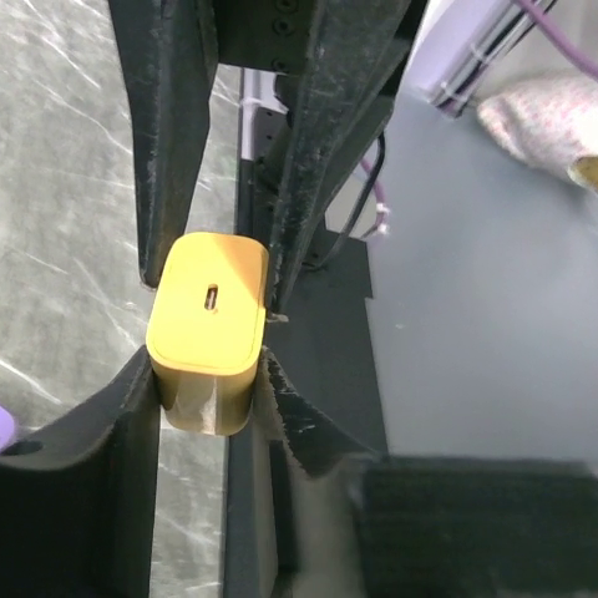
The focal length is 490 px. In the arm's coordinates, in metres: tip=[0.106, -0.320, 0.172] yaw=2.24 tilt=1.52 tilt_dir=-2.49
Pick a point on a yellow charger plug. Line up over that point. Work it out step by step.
Yellow charger plug: at (209, 312)
Going straight down, the gripper lands at: (211, 360)
Gap right in the picture ≈ -0.009 m
Gap up in the picture ≈ -0.005 m, after correcting for the viewing angle (in raw pixels, the point is above the landing spot)
Picture right, in the arm's axes = (cos(yaw), sin(yaw)) = (cos(2.24), sin(2.24)) = (-0.620, 0.784)
Picture up, in the arm's axes = (-sin(yaw), cos(yaw)) = (-0.784, -0.620)
Move = gap right · picture right + gap up · picture up = -0.009 · (-0.620, 0.784) + (-0.005) · (-0.784, -0.620) = (0.009, -0.004) m
Target = tip + move = (0.106, -0.320) + (0.009, -0.004) = (0.115, -0.324) m
Distance to move = √(0.009² + (-0.004)²) = 0.010 m
Lined up before the move (within 0.02 m)? 0.010 < 0.02, so yes
